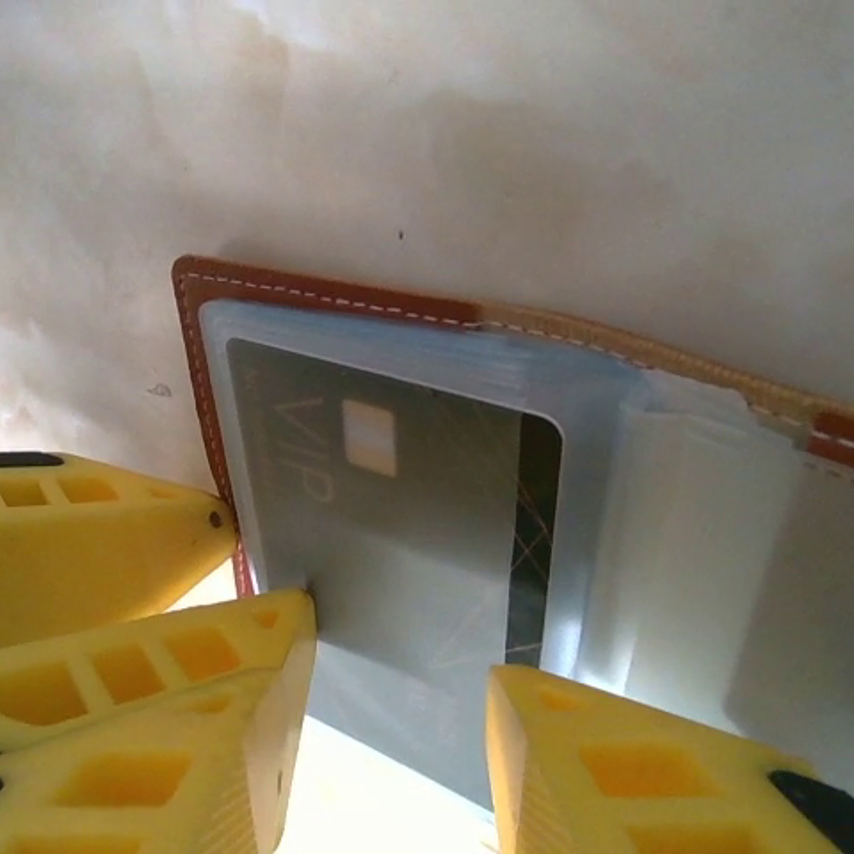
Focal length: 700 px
**Question:** Work out how far the gripper fingertips are from the thin credit card. Measure in millimeters.
**Answer:** 28 mm

